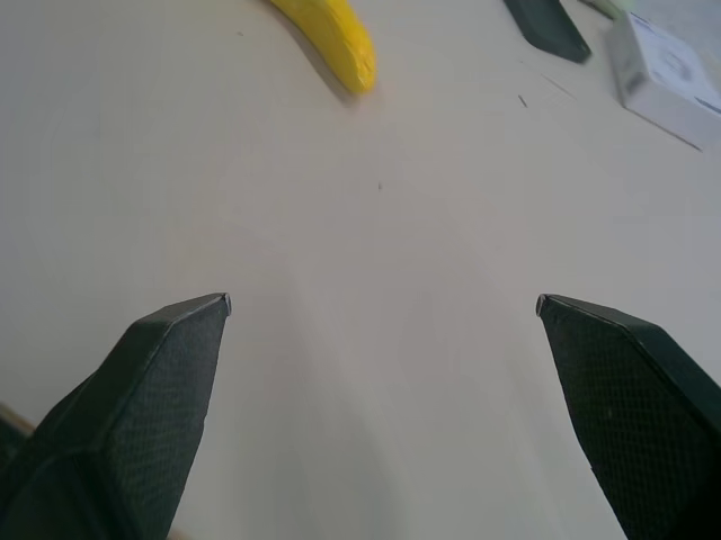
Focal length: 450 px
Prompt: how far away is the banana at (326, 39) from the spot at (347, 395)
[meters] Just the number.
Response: 0.198

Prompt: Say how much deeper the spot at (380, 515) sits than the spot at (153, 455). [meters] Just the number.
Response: 0.073

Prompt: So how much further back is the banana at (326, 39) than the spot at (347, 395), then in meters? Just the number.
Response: 0.093

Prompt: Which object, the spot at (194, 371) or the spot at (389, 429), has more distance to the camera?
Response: spot at (389, 429)

